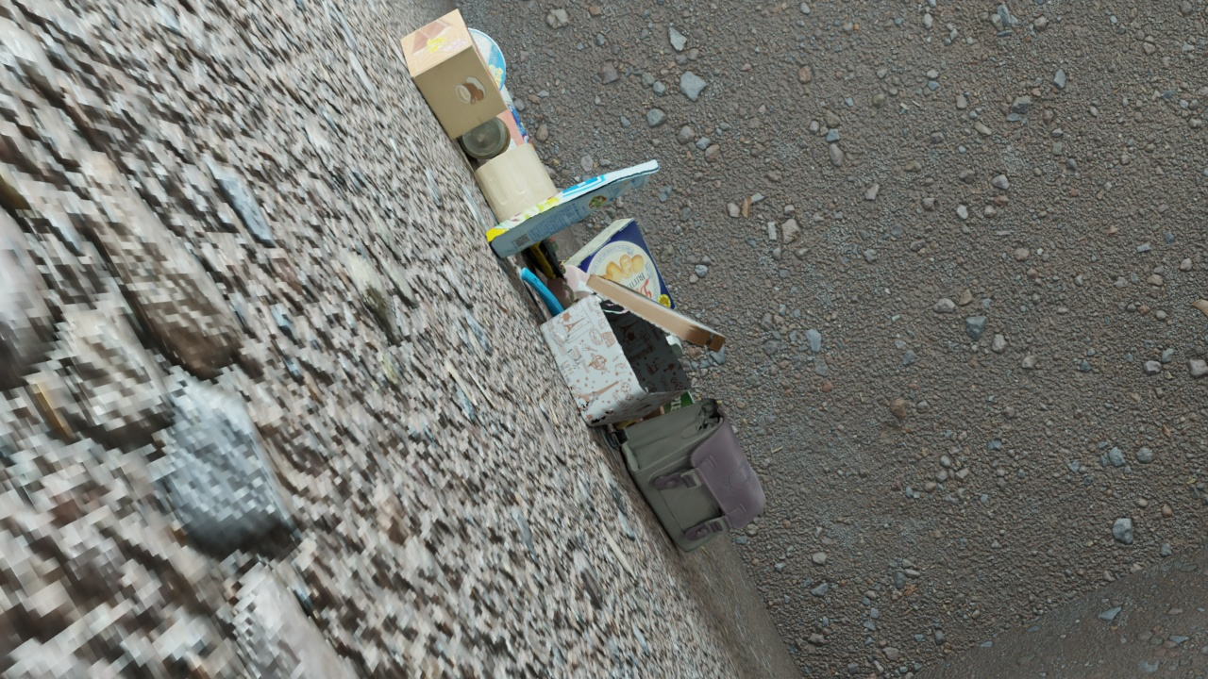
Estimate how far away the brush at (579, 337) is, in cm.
105.9
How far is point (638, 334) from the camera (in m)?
0.90
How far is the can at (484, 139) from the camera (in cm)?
112.4
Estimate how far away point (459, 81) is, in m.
0.95
